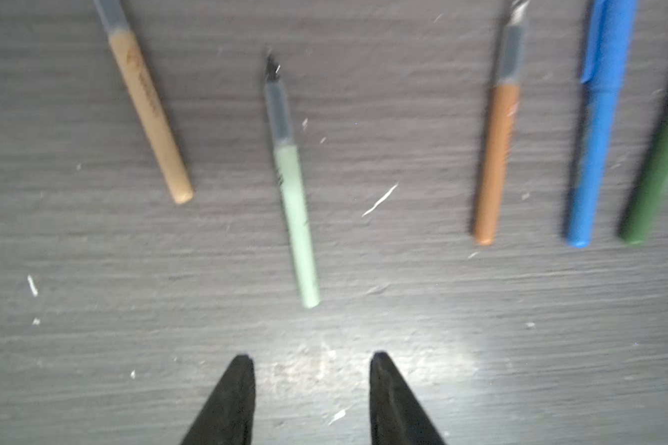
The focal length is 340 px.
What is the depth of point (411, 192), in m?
0.185
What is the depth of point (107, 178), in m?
0.172
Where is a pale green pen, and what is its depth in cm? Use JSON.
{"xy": [277, 103], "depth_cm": 16.9}
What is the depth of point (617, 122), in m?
0.190
